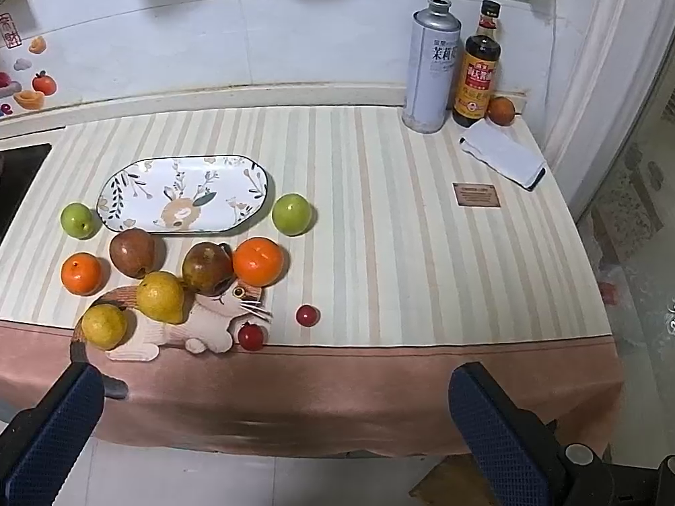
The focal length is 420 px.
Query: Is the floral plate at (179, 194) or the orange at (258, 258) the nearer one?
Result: orange
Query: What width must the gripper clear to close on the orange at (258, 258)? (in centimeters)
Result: 6.7
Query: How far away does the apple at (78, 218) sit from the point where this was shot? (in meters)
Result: 0.599
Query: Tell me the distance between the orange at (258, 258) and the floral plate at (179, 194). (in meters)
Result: 0.211
